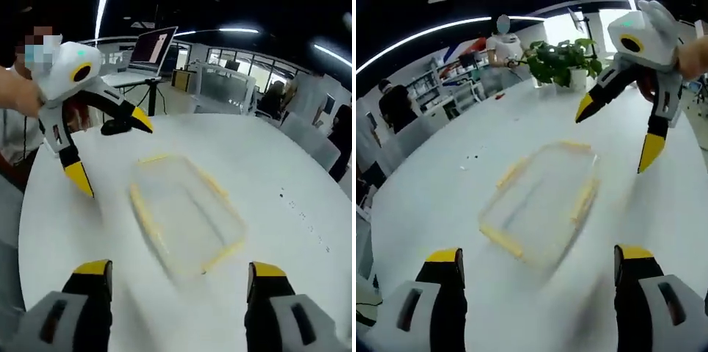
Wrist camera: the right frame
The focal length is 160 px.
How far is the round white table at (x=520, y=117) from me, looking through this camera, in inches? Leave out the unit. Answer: 22.1
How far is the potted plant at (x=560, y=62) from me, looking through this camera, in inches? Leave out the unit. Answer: 21.0
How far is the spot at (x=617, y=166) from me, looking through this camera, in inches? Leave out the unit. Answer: 10.8
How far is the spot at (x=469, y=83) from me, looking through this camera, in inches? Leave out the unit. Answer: 94.6
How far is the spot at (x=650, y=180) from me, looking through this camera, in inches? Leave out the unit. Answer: 9.0
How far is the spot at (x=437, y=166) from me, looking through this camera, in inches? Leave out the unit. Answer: 19.0
